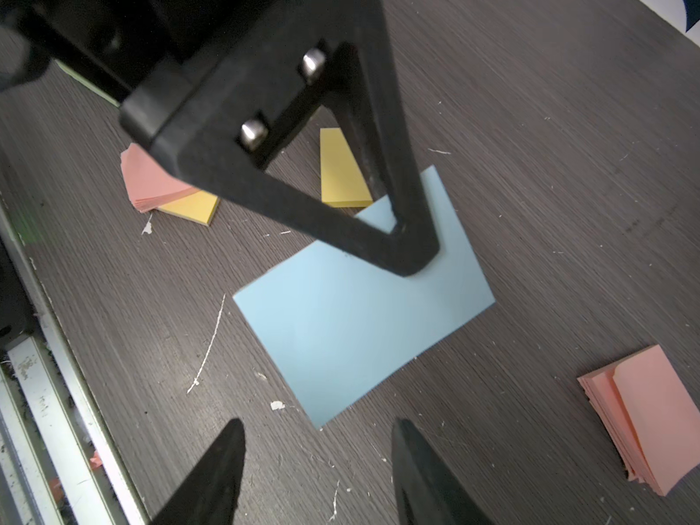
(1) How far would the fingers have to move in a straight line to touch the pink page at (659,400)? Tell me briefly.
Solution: Approximately 29.4 cm.
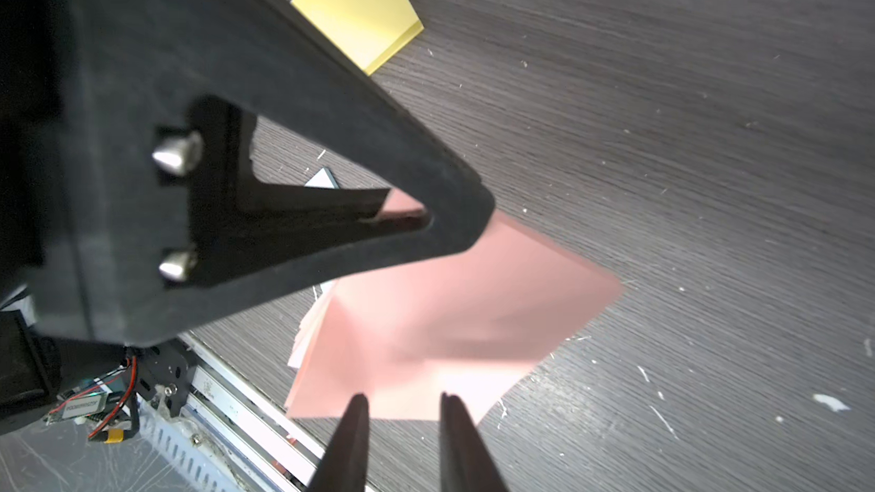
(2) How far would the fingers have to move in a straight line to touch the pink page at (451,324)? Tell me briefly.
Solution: Approximately 2.5 cm.
